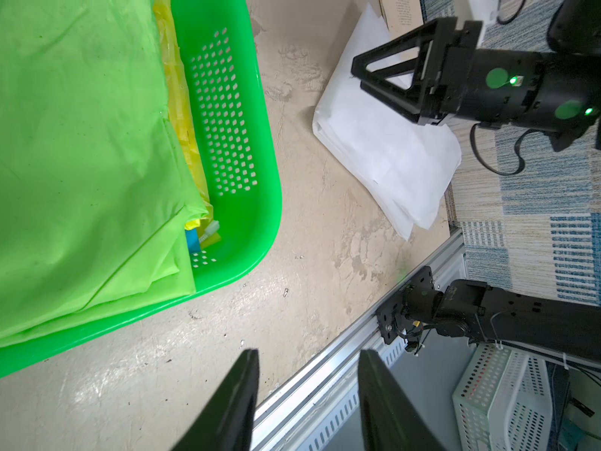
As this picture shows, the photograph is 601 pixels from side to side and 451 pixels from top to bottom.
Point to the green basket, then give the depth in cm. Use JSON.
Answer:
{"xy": [235, 117], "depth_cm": 23.9}

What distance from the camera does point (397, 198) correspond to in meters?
0.460

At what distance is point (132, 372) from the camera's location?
0.255m

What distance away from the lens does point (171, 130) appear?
0.629 feet

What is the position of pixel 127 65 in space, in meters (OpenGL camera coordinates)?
(-0.120, 0.105, -0.181)

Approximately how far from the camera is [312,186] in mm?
376

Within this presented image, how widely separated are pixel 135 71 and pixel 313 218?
0.836ft

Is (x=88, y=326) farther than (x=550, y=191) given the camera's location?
No

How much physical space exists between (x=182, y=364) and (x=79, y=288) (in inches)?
6.53

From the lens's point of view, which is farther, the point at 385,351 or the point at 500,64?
the point at 385,351

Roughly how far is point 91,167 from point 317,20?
370 millimetres

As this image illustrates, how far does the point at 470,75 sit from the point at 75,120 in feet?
0.972

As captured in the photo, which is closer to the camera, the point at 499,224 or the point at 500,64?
the point at 500,64

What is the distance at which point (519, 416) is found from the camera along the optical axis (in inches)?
28.18

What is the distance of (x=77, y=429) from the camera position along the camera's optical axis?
23.3 centimetres

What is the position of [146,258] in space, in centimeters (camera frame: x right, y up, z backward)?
(-9.8, -2.0, -16.8)

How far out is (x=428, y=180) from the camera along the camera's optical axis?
0.489 metres

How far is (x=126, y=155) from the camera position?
0.601ft
